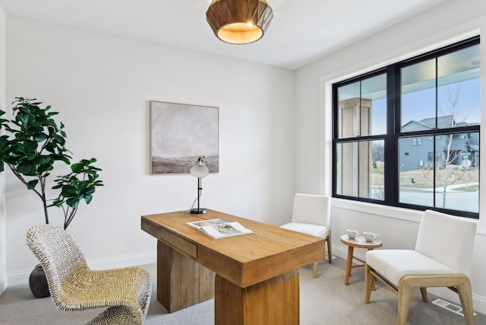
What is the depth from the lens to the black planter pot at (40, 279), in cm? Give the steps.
Opposite edges: (37, 264), (44, 297)
True span across the line of sight ≈ 30.6 cm
Apparent span = √((44 - 37)² + (297 - 264)²) = 34 px
Focal length ≈ 280 px
Distance from the camera = focal length · true span / apparent span = 280 · 30.6 / 34 = 252.0 cm
